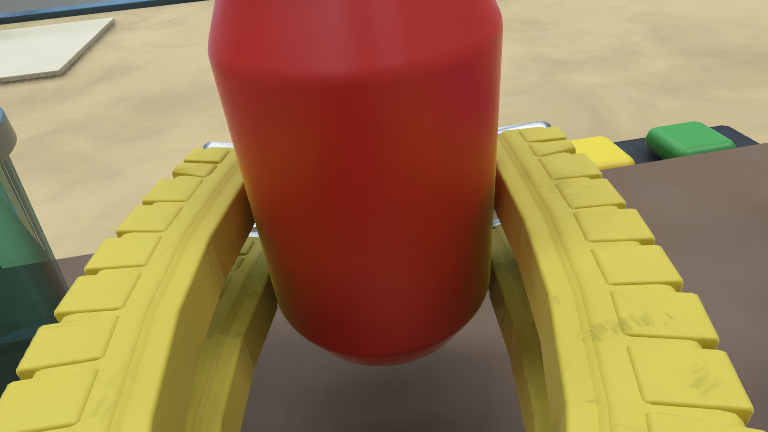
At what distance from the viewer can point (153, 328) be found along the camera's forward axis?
85 millimetres

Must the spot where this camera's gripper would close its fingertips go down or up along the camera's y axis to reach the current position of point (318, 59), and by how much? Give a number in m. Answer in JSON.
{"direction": "up", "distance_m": 0.024}

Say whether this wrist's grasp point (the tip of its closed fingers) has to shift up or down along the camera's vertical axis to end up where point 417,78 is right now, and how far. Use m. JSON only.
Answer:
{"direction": "up", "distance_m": 0.021}

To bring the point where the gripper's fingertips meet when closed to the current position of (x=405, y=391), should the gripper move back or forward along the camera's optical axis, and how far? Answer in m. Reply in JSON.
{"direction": "forward", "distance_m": 0.027}

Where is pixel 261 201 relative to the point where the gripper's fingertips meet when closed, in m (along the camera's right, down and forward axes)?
(-0.024, -0.002, -0.040)

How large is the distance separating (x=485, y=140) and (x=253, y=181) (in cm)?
4.8

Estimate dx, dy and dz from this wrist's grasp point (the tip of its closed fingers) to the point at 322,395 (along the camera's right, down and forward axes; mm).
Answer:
(-19, 62, 28)

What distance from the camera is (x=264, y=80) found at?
86 millimetres

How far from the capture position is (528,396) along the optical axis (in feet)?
0.345

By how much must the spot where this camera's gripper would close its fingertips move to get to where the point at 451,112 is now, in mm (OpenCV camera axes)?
(13, -17, -56)

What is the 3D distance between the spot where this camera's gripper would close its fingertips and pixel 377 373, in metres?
0.066

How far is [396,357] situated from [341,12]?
0.080 metres

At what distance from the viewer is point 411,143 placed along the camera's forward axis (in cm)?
9.1

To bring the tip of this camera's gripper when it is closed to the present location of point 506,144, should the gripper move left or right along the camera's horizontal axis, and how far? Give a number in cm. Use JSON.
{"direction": "right", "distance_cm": 3.2}

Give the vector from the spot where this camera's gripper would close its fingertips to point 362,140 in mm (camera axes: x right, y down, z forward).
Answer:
(-2, -12, -58)

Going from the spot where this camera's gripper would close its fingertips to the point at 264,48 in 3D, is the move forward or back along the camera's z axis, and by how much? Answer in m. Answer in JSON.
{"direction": "back", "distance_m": 0.062}

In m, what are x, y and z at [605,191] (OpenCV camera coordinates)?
(0.045, -0.005, 0.105)

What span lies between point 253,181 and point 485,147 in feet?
0.157

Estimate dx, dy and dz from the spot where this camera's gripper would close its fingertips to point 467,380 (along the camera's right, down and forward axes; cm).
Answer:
(3.0, 5.7, 2.8)

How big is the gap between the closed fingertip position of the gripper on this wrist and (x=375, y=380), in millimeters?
66
